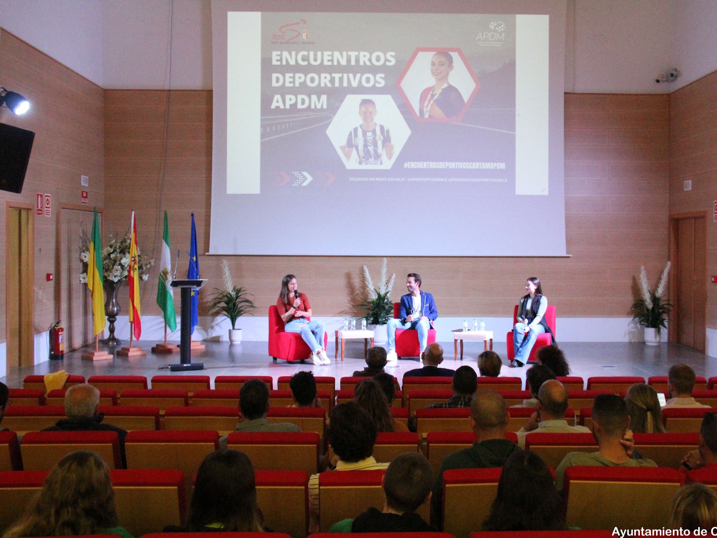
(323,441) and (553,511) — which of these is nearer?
(553,511)

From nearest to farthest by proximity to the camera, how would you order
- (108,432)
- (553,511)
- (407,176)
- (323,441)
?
(553,511)
(108,432)
(323,441)
(407,176)

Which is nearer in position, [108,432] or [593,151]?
[108,432]

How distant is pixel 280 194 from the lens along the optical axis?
33.4ft

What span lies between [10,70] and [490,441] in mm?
7778

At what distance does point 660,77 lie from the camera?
34.1 ft

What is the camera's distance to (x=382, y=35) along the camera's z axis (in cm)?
1010

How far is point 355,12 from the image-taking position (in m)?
10.1

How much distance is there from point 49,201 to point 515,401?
7190 mm

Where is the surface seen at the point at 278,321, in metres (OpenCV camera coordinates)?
(-1.07, 0.70, 8.75)

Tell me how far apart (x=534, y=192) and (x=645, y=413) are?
7.38 meters

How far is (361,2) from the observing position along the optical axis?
33.0 ft

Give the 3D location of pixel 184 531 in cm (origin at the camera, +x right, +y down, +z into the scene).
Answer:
(-48, 72, 181)

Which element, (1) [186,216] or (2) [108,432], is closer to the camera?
(2) [108,432]

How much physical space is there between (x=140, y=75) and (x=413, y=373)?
301 inches

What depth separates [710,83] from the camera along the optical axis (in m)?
9.26

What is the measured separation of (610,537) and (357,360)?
729cm

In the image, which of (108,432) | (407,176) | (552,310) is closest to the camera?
(108,432)

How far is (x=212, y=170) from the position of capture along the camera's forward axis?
1025cm

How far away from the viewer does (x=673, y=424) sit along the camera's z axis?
3.40 m

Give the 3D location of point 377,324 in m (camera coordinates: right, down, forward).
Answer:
(0.28, 0.84, 9.79)

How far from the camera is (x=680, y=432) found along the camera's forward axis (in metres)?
3.38

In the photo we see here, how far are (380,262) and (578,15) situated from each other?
505 centimetres
